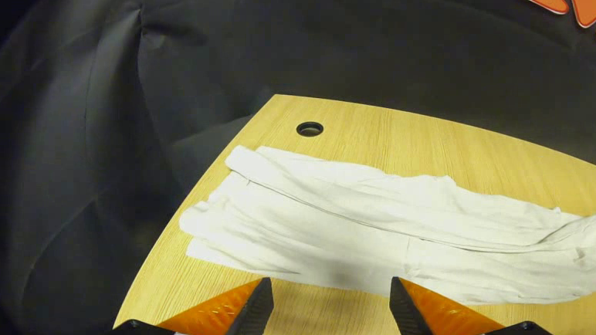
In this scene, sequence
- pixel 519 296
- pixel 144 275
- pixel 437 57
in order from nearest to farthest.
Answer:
pixel 519 296 < pixel 144 275 < pixel 437 57

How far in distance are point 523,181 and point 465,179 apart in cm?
16.9

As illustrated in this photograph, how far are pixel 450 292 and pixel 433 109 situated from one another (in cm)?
49.0

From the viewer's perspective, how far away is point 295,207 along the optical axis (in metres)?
0.379

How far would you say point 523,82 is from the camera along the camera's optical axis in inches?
14.12

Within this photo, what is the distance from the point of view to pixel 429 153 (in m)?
0.461

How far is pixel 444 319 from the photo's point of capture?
78 millimetres

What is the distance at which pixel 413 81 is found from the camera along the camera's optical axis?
0.501 metres

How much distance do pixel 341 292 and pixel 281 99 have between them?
565 millimetres

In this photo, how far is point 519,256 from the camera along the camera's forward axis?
249 millimetres

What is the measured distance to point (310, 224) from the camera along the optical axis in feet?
1.149

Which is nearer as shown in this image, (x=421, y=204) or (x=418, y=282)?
(x=418, y=282)

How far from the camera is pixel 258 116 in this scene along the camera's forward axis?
0.610m

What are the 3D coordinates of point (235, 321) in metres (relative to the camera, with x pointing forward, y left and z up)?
(0.091, 0.032, -0.079)

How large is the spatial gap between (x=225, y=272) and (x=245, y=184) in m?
0.179

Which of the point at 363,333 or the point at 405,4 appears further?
the point at 405,4

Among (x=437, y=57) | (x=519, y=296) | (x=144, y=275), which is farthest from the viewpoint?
(x=437, y=57)

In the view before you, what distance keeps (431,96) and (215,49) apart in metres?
0.549

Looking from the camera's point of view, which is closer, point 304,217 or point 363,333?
point 363,333

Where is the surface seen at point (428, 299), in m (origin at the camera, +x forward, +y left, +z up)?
(0.101, -0.068, -0.080)

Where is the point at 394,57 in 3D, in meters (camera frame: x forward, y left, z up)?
(0.469, -0.205, 0.283)

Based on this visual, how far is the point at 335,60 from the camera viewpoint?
528mm

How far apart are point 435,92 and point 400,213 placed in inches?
14.50
